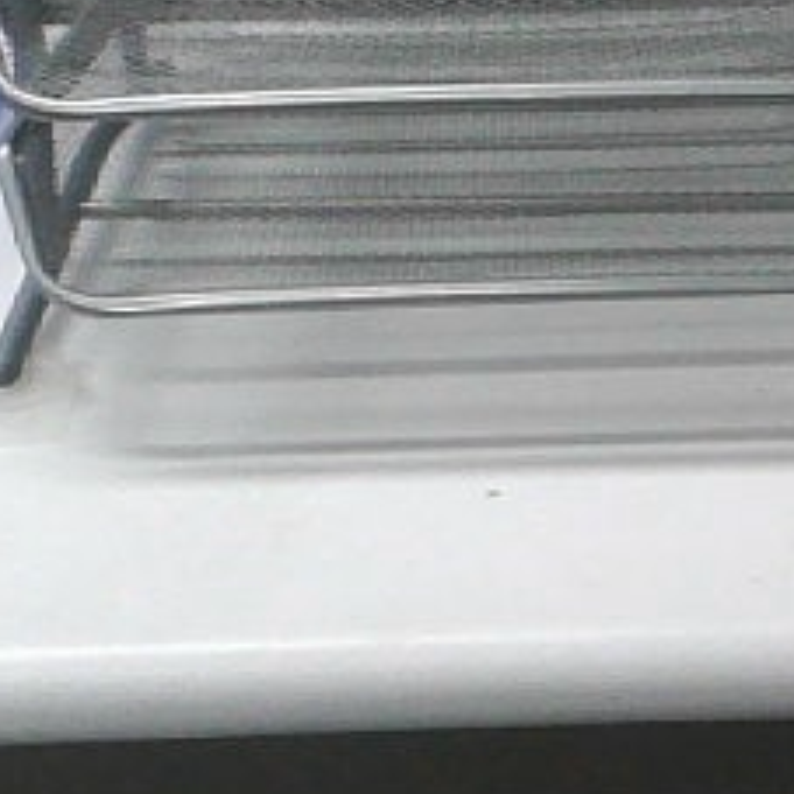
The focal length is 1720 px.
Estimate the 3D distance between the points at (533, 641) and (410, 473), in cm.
8.0
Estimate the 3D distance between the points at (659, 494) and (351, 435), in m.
0.090
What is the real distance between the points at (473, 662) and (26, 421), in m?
0.166
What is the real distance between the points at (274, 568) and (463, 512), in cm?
5.1
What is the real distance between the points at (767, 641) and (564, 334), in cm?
16.0
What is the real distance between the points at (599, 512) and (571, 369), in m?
0.079
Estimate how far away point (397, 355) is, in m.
0.520
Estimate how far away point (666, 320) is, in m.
0.536
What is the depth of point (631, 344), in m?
0.524
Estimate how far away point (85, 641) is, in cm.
39.4
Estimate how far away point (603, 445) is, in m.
0.470
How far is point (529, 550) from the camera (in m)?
0.426
